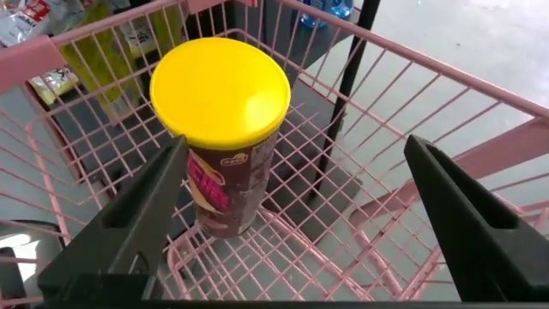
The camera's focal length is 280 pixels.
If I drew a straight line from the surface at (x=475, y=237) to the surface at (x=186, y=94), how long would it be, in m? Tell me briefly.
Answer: From the surface at (x=475, y=237) to the surface at (x=186, y=94) it is 0.134 m.
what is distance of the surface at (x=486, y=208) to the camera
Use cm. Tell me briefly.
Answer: The z-distance from the camera to the surface at (x=486, y=208) is 8.3 cm.
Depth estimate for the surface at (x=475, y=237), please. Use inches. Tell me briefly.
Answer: The camera is separated from the surface at (x=475, y=237) by 3.0 in.
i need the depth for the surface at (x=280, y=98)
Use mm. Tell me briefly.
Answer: The surface at (x=280, y=98) has a depth from the camera of 156 mm.
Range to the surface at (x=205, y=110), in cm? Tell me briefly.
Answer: The range from the camera to the surface at (x=205, y=110) is 14.3 cm.
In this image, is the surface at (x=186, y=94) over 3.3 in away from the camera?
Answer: yes
